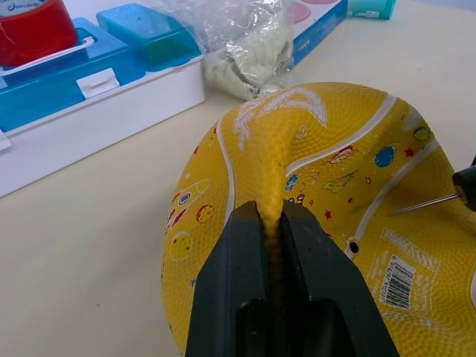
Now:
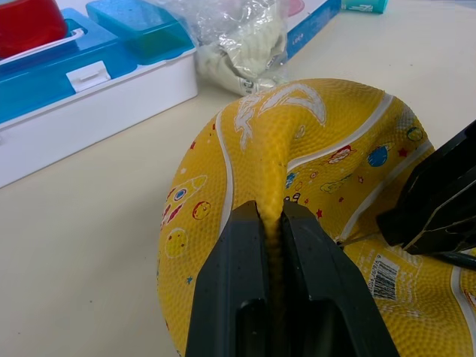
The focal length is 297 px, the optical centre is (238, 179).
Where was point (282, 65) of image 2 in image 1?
[288, 71]
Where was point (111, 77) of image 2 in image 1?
[120, 84]
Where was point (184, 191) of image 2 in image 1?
[188, 195]
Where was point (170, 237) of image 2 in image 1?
[175, 241]
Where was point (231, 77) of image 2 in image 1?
[238, 83]
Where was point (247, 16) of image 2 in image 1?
[254, 23]
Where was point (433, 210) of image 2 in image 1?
moved
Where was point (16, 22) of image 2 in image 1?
[29, 32]
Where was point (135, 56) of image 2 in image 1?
[144, 63]
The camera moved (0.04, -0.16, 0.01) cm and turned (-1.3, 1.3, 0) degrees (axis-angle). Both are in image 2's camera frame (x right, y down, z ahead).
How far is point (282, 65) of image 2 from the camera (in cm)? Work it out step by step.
Same point in image 1: (288, 71)
Lens distortion: small
With the camera's turn undone = (288, 71) rotated by (1.3, -1.3, 0) degrees = (281, 64)
Disparity in x = 281 - 282 = -1 px, too small to triangulate
Estimated depth ≈ 40.6 cm
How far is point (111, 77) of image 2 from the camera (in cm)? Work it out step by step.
Same point in image 1: (120, 84)
Lens distortion: small
With the camera's turn undone = (120, 84) rotated by (1.3, -1.3, 0) degrees = (111, 76)
Disparity in y = 76 - 77 = -1 px, too small to triangulate
Estimated depth ≈ 30.9 cm
